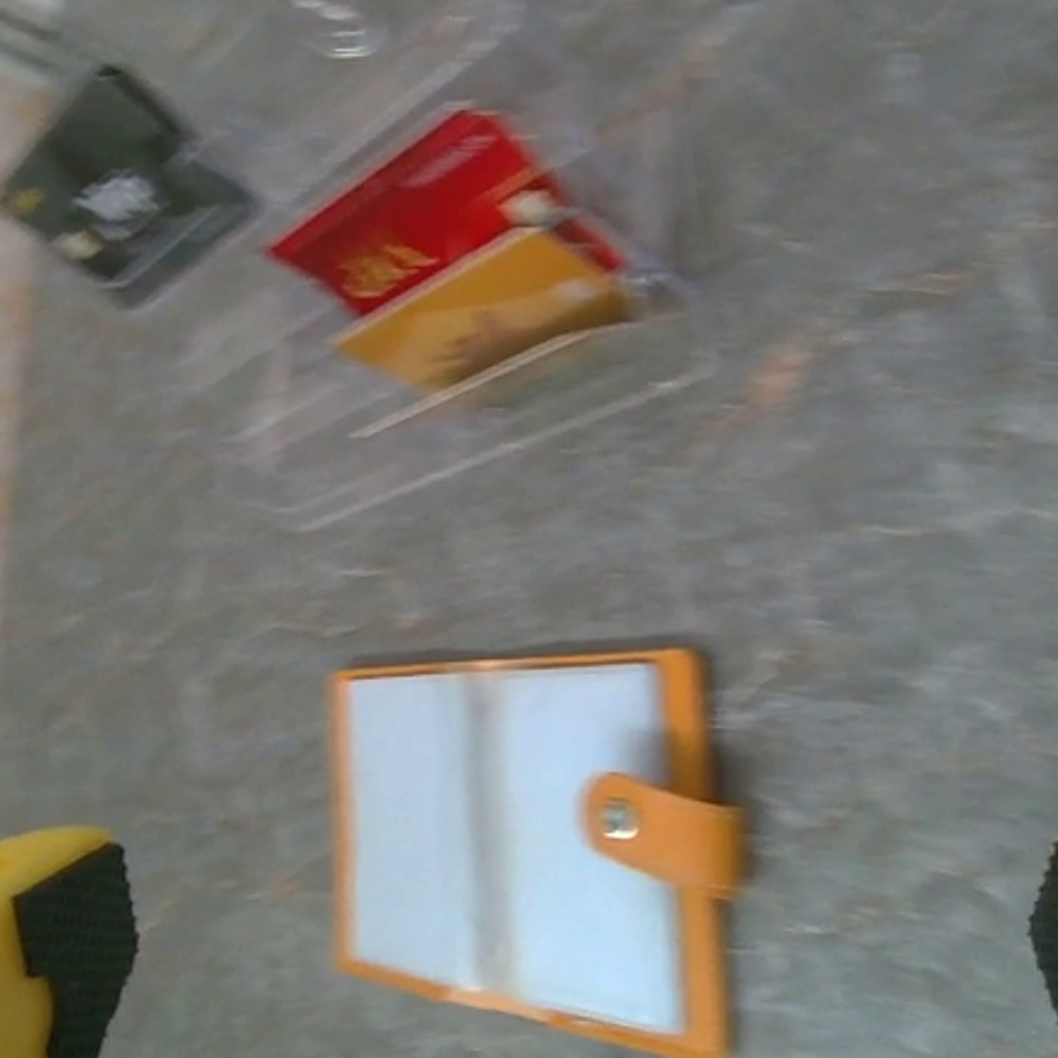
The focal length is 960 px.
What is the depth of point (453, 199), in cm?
24.5
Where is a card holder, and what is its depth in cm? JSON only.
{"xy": [538, 856], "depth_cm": 27.4}
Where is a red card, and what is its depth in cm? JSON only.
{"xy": [463, 184], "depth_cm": 24.1}
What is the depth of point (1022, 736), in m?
0.201
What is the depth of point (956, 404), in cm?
21.8
